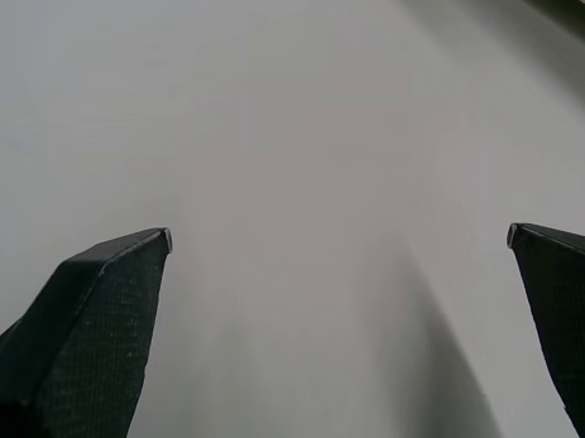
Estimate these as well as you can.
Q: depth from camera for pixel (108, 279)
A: Roughly 75 mm.
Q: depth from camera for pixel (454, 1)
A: Roughly 257 mm.
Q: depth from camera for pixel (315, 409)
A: Roughly 107 mm.
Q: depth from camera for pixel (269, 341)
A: Roughly 117 mm.
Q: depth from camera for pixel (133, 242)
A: Roughly 88 mm.
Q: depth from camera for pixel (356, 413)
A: Roughly 107 mm.
